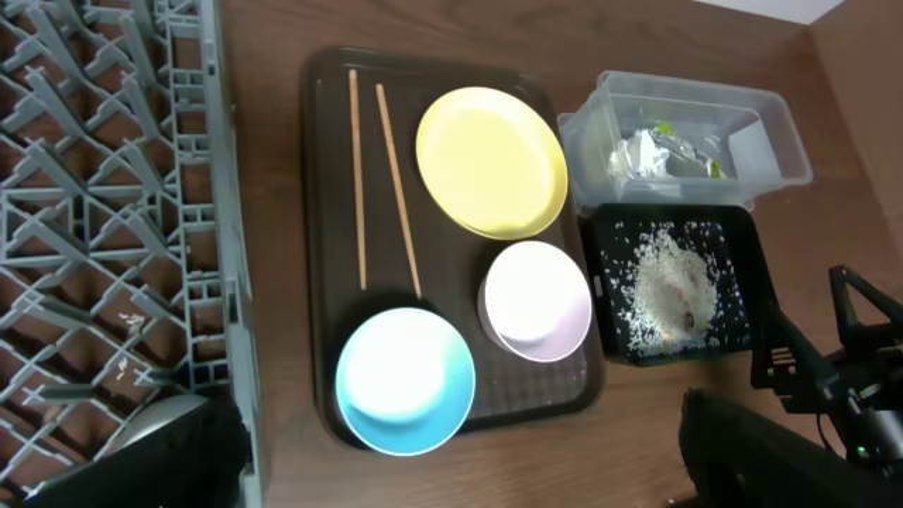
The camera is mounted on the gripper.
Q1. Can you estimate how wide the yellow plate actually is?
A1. ~0.185 metres

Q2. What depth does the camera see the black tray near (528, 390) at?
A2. ~0.471 metres

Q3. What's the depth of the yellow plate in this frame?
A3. ~0.527 metres

